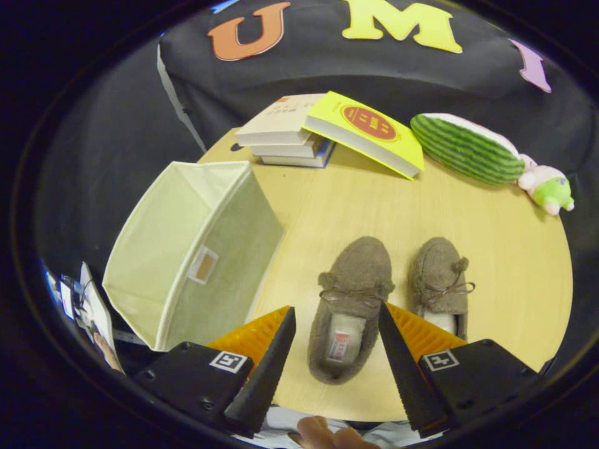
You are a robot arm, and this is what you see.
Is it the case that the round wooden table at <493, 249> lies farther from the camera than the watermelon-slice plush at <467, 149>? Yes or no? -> no
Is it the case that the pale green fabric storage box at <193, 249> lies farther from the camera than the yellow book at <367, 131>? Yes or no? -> no
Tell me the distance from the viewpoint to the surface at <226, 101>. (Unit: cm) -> 65.3 centimetres
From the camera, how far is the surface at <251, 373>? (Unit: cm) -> 6.6 centimetres
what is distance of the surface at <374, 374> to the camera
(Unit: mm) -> 208 millimetres
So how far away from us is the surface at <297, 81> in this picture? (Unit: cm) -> 52.5 centimetres
